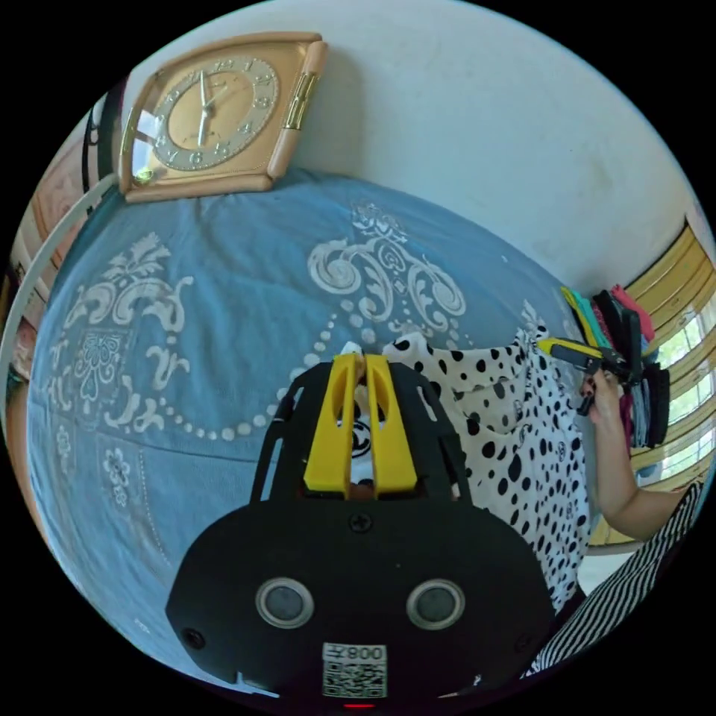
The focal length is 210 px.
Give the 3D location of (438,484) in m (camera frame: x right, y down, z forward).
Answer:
(0.025, 0.040, 0.060)

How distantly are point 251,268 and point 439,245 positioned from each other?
1.165 feet

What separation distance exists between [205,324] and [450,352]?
29.6 centimetres

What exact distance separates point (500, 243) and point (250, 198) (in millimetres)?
712

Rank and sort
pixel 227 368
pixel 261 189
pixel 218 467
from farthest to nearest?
pixel 261 189 → pixel 227 368 → pixel 218 467

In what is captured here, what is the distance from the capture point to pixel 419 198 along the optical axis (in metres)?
0.455

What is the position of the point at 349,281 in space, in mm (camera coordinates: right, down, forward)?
(-16, -108, 261)

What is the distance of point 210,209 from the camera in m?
0.237

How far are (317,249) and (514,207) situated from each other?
2.263ft

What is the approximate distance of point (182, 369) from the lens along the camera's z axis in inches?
6.26

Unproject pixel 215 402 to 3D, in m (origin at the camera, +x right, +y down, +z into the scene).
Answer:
(-0.134, 0.035, 0.161)

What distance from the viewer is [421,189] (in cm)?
44.1

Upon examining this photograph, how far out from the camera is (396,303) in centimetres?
27.3

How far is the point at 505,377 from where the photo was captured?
291 mm

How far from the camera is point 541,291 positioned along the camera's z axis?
53.4cm

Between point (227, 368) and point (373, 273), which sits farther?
point (373, 273)

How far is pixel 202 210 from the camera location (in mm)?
231

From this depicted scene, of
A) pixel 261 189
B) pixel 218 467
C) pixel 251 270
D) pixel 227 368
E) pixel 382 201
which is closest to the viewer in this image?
pixel 218 467

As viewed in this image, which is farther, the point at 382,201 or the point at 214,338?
the point at 382,201

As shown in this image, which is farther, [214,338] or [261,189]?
[261,189]

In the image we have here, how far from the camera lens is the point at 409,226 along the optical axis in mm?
364

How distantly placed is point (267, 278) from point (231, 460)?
0.201 meters

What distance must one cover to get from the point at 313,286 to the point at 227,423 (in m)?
0.178
